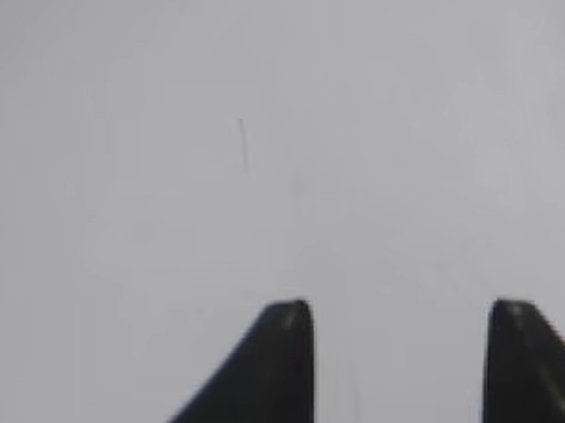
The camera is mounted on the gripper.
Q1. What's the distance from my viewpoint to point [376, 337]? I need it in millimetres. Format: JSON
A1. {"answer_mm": 398}

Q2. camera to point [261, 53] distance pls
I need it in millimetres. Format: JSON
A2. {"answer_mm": 512}

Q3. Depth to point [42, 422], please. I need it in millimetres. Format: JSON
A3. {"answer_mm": 388}

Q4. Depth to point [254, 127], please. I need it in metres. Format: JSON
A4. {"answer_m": 0.477}

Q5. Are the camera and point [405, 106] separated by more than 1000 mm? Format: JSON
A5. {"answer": false}

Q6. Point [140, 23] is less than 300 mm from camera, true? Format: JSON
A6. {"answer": false}

